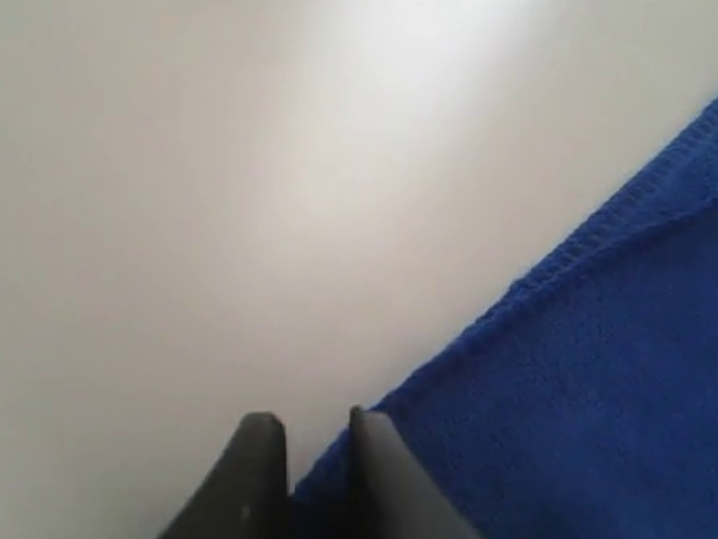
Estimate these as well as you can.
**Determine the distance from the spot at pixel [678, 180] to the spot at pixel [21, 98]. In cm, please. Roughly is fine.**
Roughly 16 cm.

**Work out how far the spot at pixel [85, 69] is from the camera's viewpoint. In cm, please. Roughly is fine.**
Looks like 19 cm.

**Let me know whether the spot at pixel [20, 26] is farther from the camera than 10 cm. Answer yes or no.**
Yes.

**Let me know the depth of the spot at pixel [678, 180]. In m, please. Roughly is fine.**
Close to 0.21 m.

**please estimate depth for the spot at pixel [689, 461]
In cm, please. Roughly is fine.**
Estimated at 16 cm.

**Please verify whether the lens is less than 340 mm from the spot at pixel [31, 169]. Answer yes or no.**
Yes.

